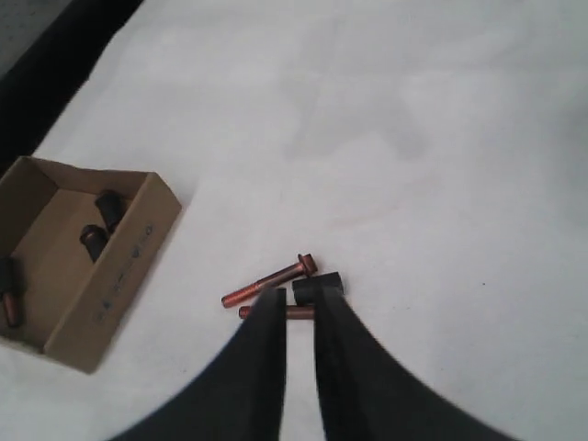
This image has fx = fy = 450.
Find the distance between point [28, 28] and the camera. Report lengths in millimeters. About 543 mm
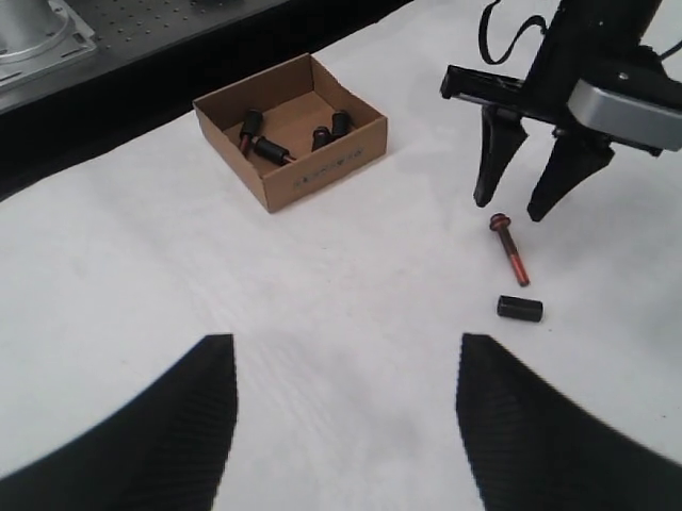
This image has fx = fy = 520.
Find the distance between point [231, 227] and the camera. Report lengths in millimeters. About 523 mm
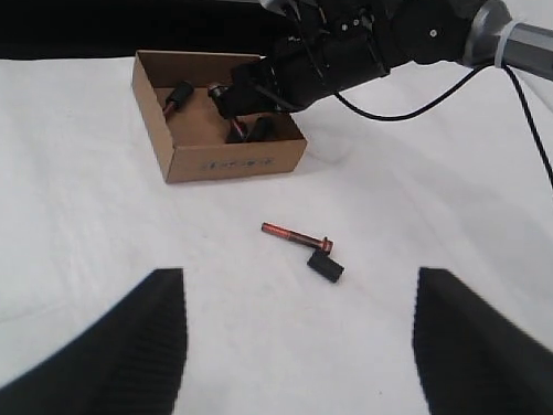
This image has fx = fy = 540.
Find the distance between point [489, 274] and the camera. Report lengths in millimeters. About 615 mm
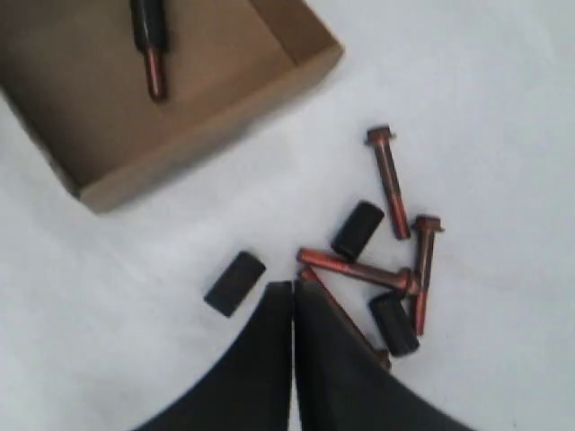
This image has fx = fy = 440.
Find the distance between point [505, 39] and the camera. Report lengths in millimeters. About 321 mm
